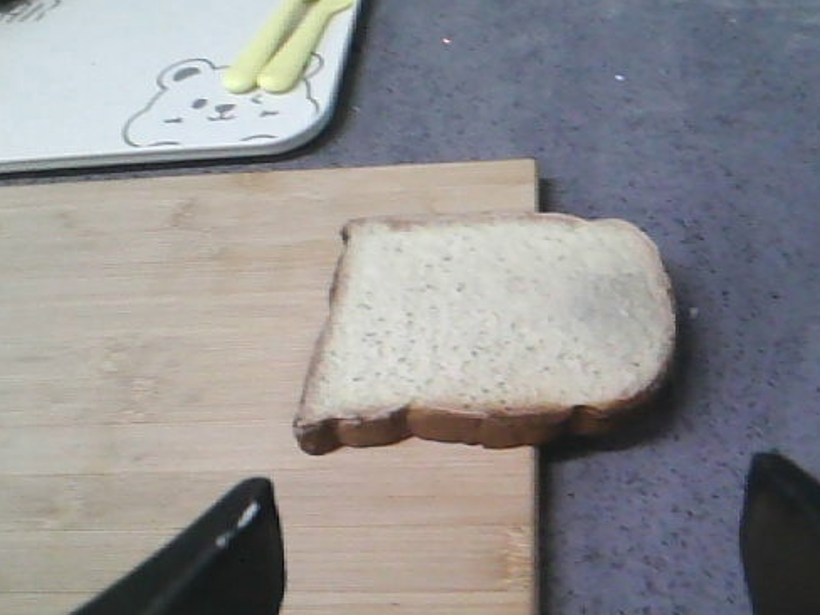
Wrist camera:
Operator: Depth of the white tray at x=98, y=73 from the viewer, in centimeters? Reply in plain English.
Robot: The depth of the white tray at x=98, y=73 is 53.5 cm.
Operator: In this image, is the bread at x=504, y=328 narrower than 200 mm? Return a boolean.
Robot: true
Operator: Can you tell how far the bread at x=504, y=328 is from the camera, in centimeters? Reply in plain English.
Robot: The bread at x=504, y=328 sits 31.3 cm from the camera.
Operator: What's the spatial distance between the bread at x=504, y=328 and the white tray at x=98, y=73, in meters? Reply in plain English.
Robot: As the crow flies, the bread at x=504, y=328 to the white tray at x=98, y=73 is 0.377 m.
